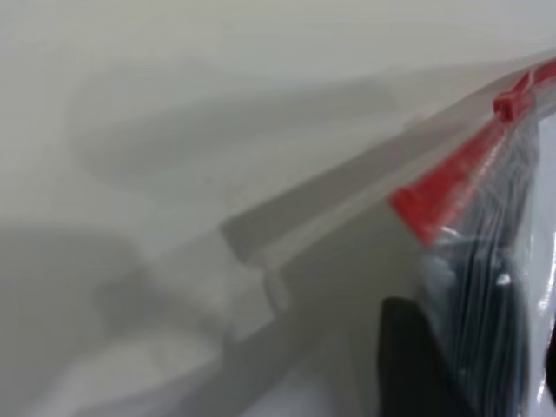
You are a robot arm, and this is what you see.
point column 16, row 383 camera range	10 centimetres
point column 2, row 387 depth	10 centimetres
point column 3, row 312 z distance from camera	10 centimetres
